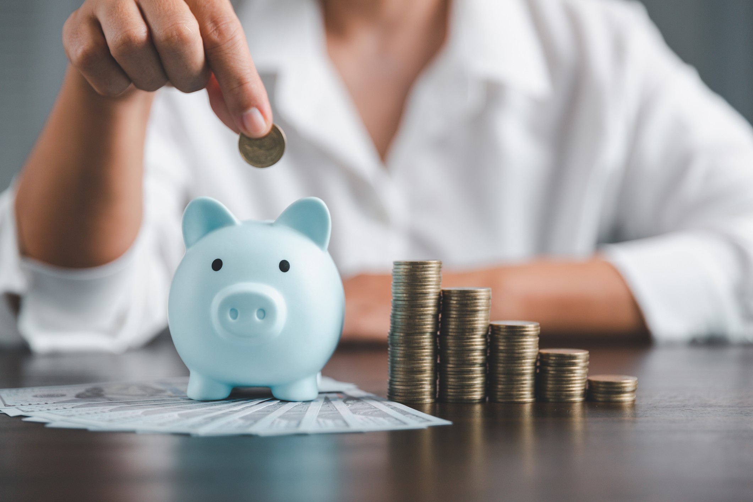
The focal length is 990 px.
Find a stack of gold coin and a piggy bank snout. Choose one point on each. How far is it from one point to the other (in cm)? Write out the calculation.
Stack of gold coin: pixel (414, 331), depth ≈ 44.3 cm
Piggy bank snout: pixel (249, 311), depth ≈ 42.3 cm
Offset across the image ≈ 7.2 cm
Depth offset = 44.3 - 42.3 = 2.0 cm
Total distance = sqrt(offset across the image^2 + depth offset^2) = sqrt(7.2^2 + 2.0^2) = 7.5 cm
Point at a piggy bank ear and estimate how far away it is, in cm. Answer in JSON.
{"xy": [309, 220], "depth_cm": 45.3}
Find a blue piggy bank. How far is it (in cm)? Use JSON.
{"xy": [255, 301], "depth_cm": 42.2}
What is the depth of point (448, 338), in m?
0.45
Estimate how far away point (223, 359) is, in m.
0.43
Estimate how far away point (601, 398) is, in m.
0.45
